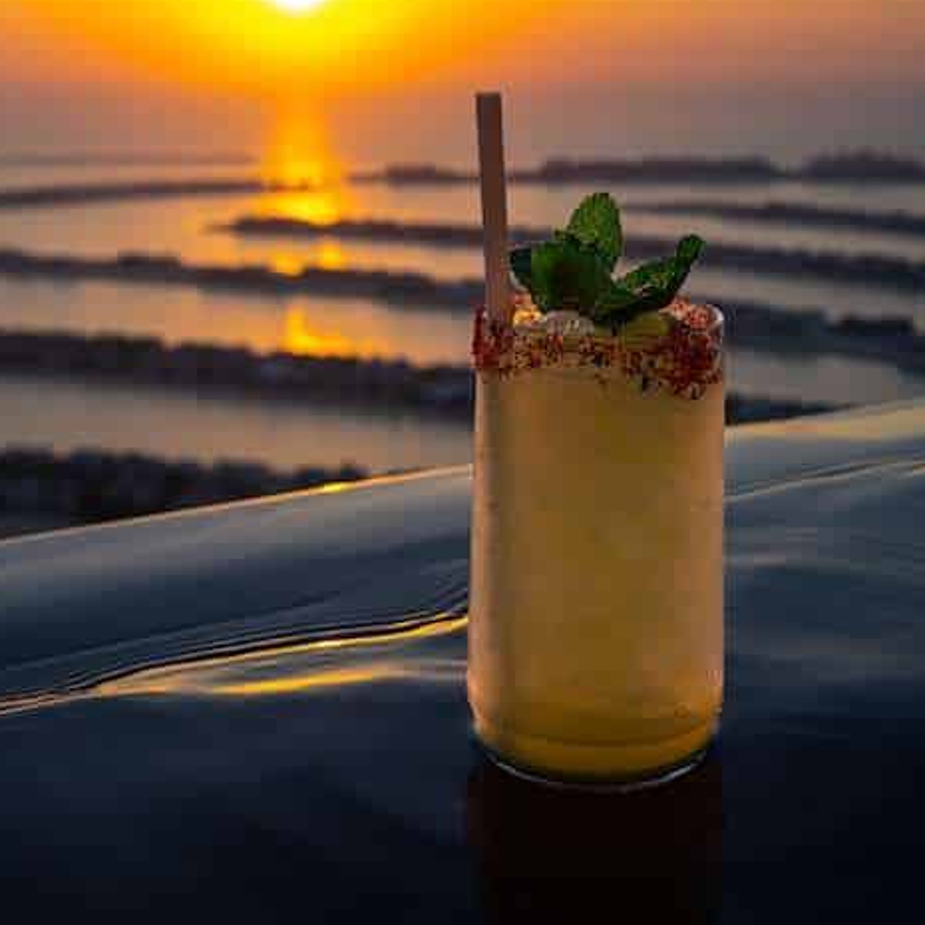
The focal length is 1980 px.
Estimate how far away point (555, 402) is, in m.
0.59
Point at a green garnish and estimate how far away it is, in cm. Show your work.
Pixel: (593, 267)
Edges: (508, 261), (687, 273)
Size in the image = √((687 − 508)² + (273 − 261)²) = 179 px
True size ≈ 5.4 cm
Depth = focal length × true size / size in the image = 1980 × 5.4 / 179 = 59.7 cm
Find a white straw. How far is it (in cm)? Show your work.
Pixel: (494, 205)
Edges: (486, 92), (500, 323)
Size in the image = √((500 − 486)² + (323 − 92)²) = 231 px
True size ≈ 7.2 cm
Depth = focal length × true size / size in the image = 1980 × 7.2 / 231 = 61.7 cm
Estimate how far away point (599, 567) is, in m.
0.60
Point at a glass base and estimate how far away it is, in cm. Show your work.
Pixel: (597, 782)
Edges: (482, 752), (703, 762)
Size in the image = √((703 − 482)² + (762 − 752)²) = 221 px
True size ≈ 6.6 cm
Depth = focal length × true size / size in the image = 1980 × 6.6 / 221 = 59.1 cm
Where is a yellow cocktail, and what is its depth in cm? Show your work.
Pixel: (597, 544)
Edges: (593, 782), (605, 333)
Size in the image = √((605 − 593)² + (782 − 333)²) = 449 px
True size ≈ 13.6 cm
Depth = focal length × true size / size in the image = 1980 × 13.6 / 449 = 60.0 cm
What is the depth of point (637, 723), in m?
0.58
